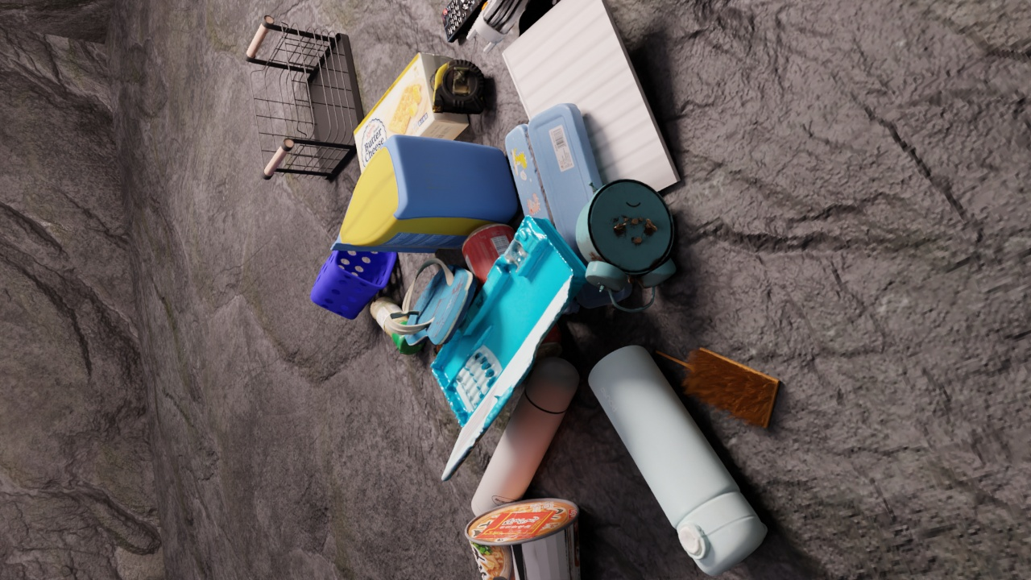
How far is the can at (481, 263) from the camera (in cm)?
83.8
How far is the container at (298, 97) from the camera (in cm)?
122.9
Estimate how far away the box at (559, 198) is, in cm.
77.0
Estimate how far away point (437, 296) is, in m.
0.86
